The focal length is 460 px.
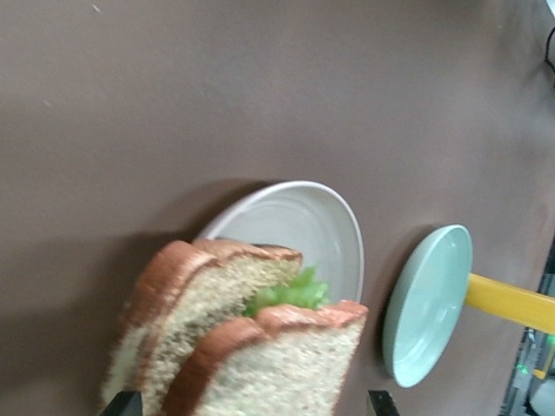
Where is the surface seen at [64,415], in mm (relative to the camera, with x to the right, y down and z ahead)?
(-105, 102, 218)

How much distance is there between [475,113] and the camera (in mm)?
542

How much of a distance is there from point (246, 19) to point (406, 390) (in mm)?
532

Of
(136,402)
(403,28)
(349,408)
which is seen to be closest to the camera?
(136,402)

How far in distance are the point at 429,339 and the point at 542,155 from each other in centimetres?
52.2

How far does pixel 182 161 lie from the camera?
0.239 m

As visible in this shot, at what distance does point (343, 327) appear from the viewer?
25.5 cm

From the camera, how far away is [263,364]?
207 millimetres

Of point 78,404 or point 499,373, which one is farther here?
point 499,373

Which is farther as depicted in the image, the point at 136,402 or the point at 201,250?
the point at 201,250

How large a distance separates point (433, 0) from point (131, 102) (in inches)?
12.09

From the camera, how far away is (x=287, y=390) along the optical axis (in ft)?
0.743

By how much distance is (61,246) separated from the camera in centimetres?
20.0

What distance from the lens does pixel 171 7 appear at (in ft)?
0.704

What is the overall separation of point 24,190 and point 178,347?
0.090 metres

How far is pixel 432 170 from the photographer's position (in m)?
0.485

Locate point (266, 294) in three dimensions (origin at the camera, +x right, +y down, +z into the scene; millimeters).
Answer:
(-6, 48, 250)

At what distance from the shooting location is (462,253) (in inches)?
22.11

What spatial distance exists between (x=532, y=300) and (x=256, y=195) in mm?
487

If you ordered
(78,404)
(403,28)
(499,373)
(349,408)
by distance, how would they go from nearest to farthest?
1. (78,404)
2. (403,28)
3. (349,408)
4. (499,373)

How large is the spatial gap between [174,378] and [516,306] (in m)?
0.537

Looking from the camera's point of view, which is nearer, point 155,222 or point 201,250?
point 201,250

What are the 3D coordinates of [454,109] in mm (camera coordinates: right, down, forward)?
(190, -105, 492)
